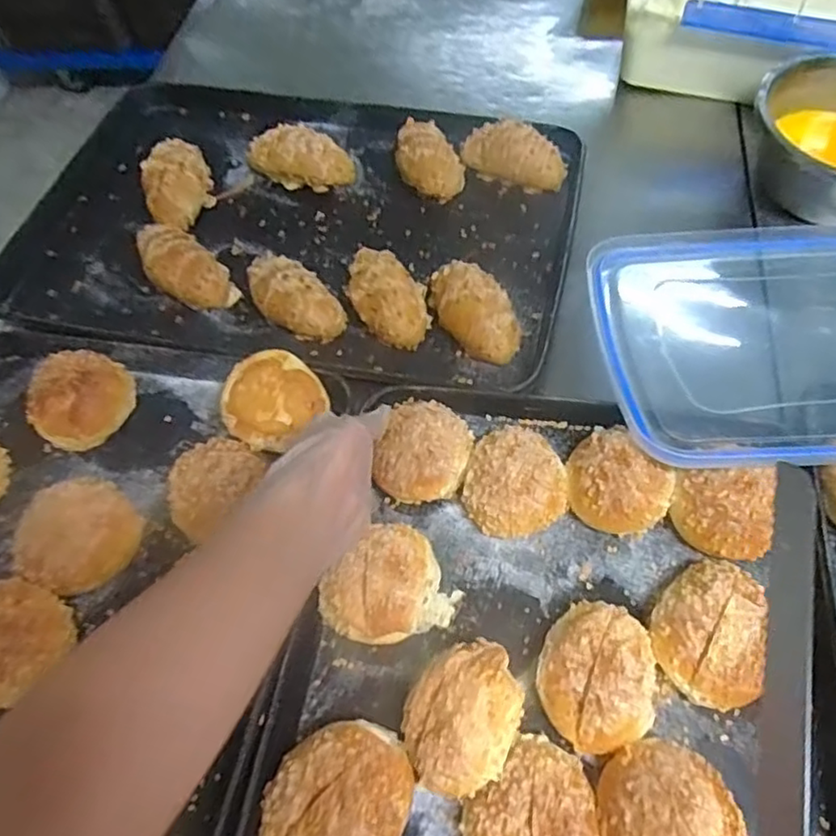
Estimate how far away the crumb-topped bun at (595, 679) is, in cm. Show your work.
Endpoints: (595, 601), (595, 757)
Actual size ≈ 11.3 cm
Size in the image = 757 - 601 = 156 px
Focal length ≈ 640 px
Distance from the camera = focal length × actual size / size in the image = 640 × 11.3 / 156 = 46.4 cm
